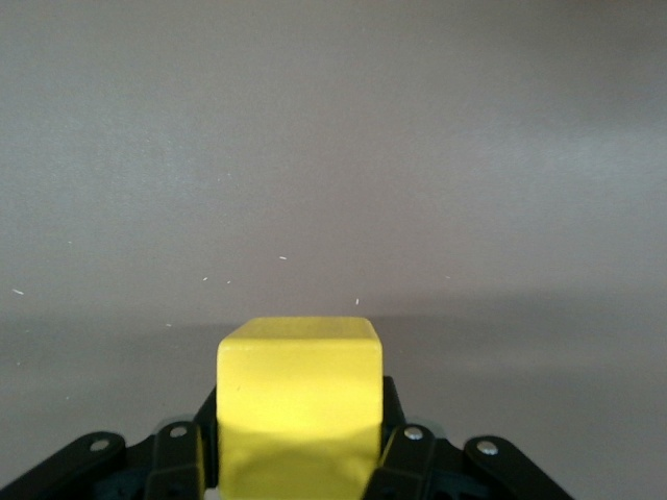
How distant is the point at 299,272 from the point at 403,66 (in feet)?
0.435

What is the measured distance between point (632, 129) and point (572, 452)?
0.195 m

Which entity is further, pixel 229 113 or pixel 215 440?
pixel 229 113

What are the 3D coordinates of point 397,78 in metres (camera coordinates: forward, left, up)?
(0.230, -0.035, 0.099)

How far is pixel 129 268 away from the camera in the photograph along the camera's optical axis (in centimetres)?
23.4

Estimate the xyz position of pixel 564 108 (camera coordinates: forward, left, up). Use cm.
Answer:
(23.1, -13.2, 8.3)

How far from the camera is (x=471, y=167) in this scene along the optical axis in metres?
0.232

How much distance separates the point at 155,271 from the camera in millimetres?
234

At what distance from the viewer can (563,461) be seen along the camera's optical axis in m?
0.242

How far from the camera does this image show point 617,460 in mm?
242

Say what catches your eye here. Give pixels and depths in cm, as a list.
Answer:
- yellow block (298, 401): 11.8 cm

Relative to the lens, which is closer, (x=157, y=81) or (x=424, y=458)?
(x=424, y=458)

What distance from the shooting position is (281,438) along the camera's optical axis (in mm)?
118

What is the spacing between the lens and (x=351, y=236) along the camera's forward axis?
23.4 cm

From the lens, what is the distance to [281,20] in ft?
0.747

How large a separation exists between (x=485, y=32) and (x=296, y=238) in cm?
16.0
